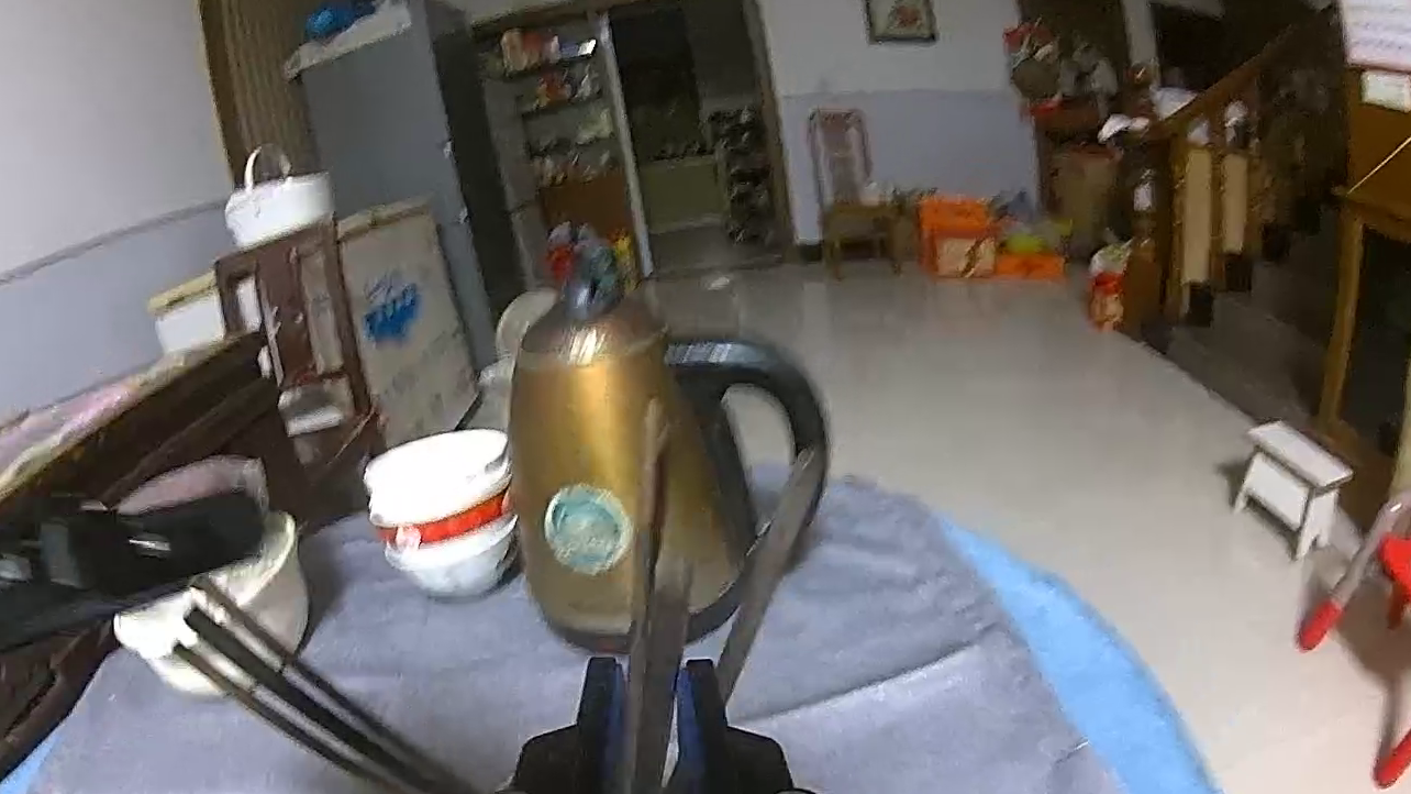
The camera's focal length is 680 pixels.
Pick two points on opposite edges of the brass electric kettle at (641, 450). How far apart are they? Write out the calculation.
Actual span ≈ 20.9 cm
Edges: (545, 618), (706, 339)
Apparent span = sqrt((706 - 545)^2 + (618 - 339)^2) = 322 px
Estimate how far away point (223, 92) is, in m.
1.850
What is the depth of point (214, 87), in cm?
179.6
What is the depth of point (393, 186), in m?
2.495
